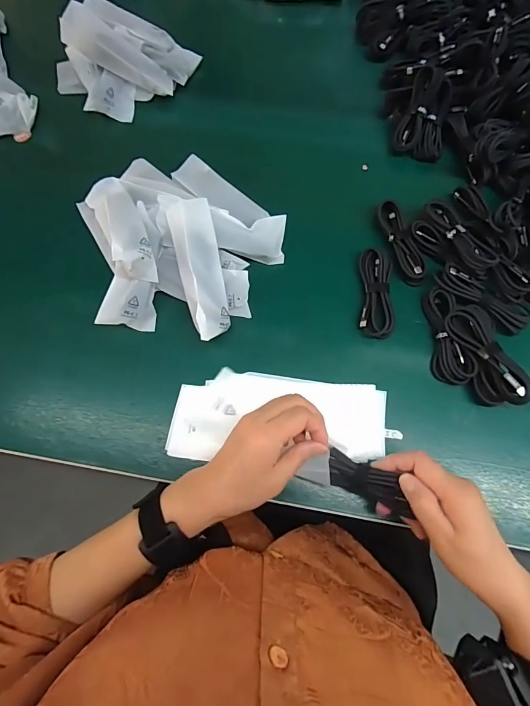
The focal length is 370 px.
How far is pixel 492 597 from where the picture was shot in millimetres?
290

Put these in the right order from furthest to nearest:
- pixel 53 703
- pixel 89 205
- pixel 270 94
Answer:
pixel 270 94 > pixel 89 205 > pixel 53 703

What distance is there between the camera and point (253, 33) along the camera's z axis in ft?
2.118

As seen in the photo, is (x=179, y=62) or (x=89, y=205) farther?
(x=179, y=62)

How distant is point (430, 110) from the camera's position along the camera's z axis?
1.588 ft

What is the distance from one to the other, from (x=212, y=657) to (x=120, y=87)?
2.162 feet

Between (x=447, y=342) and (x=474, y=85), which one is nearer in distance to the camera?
(x=447, y=342)

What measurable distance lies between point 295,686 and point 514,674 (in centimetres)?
20.4

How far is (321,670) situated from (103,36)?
718 mm

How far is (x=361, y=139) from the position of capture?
73.0 centimetres

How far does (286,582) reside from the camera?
0.884 feet

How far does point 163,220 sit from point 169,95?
24.9 centimetres

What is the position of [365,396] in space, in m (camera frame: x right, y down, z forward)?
(0.109, 0.046, 0.403)

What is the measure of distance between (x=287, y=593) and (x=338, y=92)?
0.813m

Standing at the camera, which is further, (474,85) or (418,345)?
(474,85)

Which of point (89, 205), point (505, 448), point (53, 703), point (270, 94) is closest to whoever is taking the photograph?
point (53, 703)

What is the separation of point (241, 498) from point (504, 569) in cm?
20.9

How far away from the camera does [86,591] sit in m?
0.305

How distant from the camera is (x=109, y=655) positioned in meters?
0.231

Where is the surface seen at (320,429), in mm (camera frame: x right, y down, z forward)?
(50, 68, 337)

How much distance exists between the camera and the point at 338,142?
0.749 m

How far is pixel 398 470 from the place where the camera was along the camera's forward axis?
1.090ft

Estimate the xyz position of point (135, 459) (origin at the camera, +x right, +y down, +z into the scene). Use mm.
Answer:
(-133, 109, 395)
